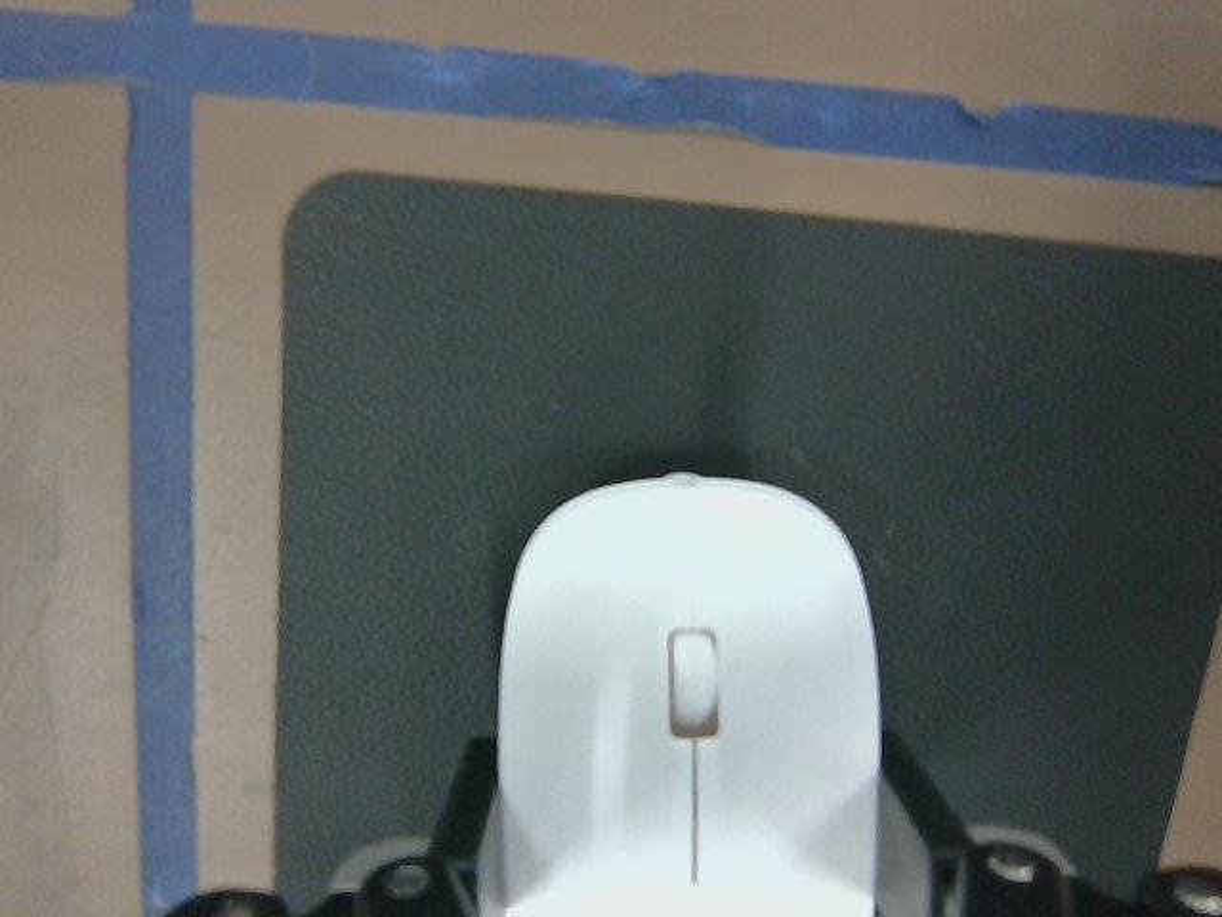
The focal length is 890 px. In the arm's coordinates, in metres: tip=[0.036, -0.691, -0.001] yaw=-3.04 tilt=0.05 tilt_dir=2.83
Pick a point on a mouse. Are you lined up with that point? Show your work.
Mouse: pixel (690, 711)
Going straight down, the gripper lands at: (680, 778)
Offset right in the image ≈ -0.002 m
Offset up in the image ≈ 0.023 m
Image right, in the arm's axes = (cos(yaw), sin(yaw)) = (cos(-3.04), sin(-3.04)) = (-0.995, -0.101)
Image up, in the arm's axes = (-sin(yaw), cos(yaw)) = (0.101, -0.995)
Move = offset right × image right + offset up × image up = -0.002 × (-0.995, -0.101) + 0.023 × (0.101, -0.995) = (0.004, -0.023) m
New position = tip + move = (0.036, -0.691) + (0.004, -0.023) = (0.040, -0.714) m
Length of the move = √(0.004² + (-0.023)²) = 0.023 m
Lined up (within 0.02 m)? 0.023 ≥ 0.02, so no
